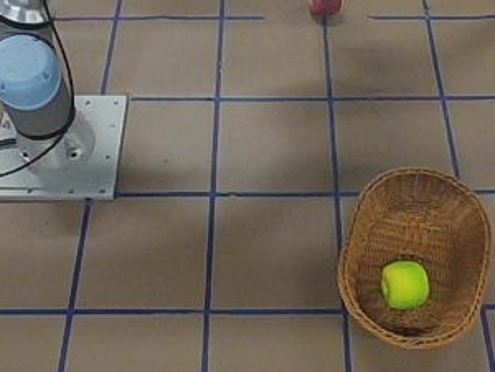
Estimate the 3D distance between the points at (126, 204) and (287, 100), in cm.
41.0
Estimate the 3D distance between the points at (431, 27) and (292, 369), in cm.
86.6
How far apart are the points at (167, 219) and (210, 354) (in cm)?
28.1
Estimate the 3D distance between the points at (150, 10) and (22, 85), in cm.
51.2
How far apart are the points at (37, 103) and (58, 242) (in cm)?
25.8
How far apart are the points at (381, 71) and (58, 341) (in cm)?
86.2
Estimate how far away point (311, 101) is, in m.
1.291
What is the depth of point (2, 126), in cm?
124.7
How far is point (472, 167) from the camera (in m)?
1.209
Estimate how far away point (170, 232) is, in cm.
114.1
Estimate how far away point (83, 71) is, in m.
1.342
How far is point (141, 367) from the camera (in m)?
1.017
